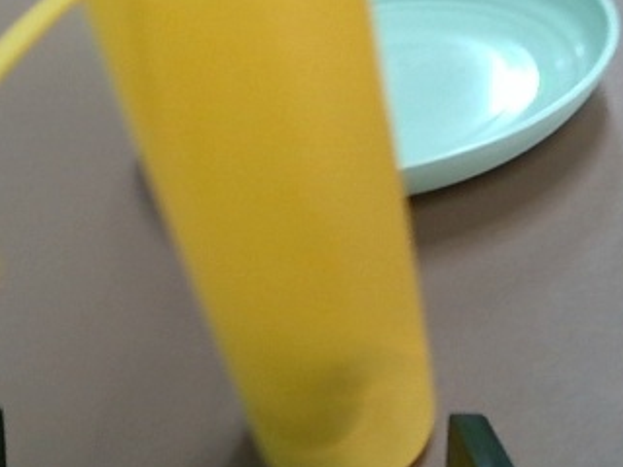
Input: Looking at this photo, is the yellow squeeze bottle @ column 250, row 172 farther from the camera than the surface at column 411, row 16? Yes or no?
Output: No
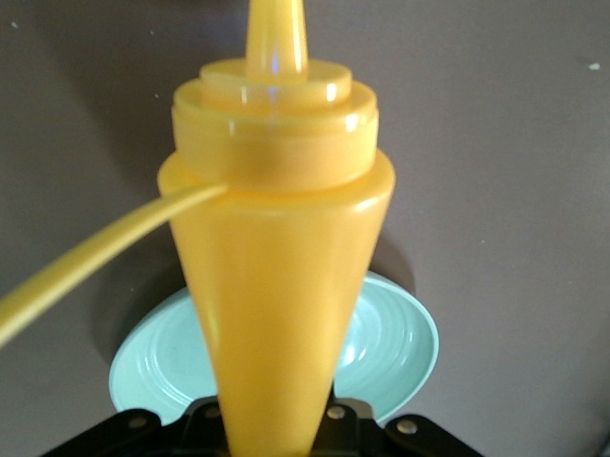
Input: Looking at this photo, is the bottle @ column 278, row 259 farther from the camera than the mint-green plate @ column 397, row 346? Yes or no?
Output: No
